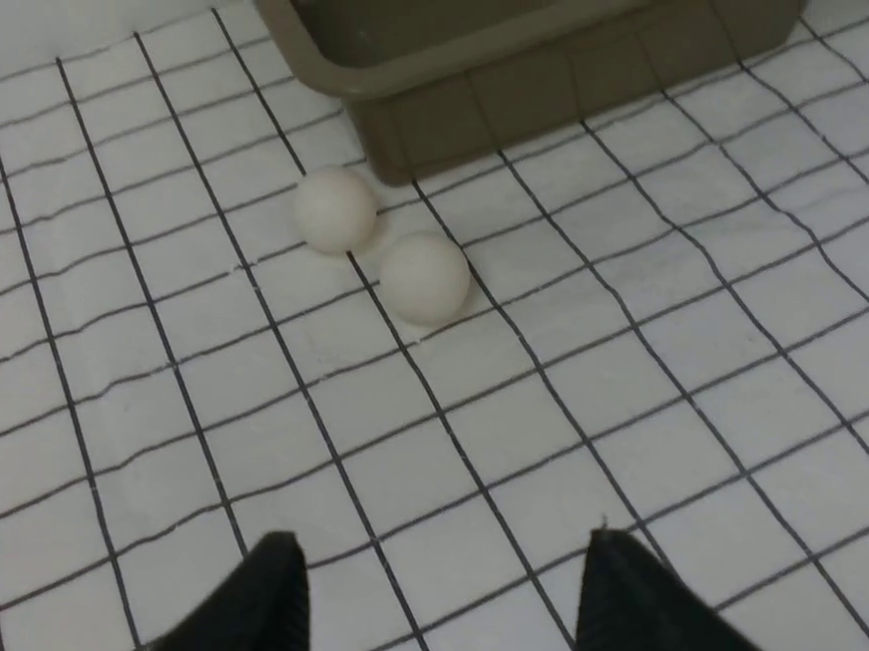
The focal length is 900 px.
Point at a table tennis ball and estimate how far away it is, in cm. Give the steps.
Location: (336, 207)
Endpoints: (335, 166), (335, 253)
Size in the image = 253 - 166 = 87 px
True size ≈ 4.0 cm
Distance = focal length * true size / size in the image = 900 * 4.0 / 87 = 41.4 cm
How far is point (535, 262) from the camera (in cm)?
42.6
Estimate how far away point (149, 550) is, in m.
0.359
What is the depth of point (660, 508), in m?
0.355
